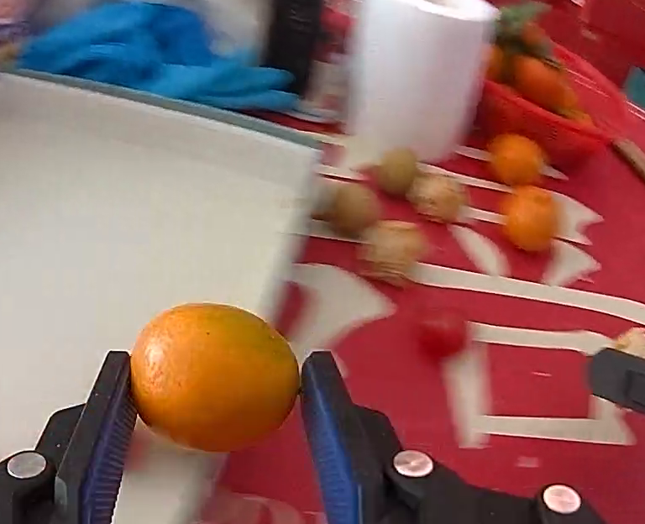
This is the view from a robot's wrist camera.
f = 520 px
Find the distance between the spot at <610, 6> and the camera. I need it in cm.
119.2 centimeters.
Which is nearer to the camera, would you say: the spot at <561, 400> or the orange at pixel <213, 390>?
The orange at pixel <213, 390>.
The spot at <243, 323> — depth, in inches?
4.4 inches.
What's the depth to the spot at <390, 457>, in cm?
8.4 centimeters.
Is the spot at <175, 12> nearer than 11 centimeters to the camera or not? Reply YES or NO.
NO.
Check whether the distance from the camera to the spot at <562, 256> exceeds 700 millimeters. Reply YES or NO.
NO.
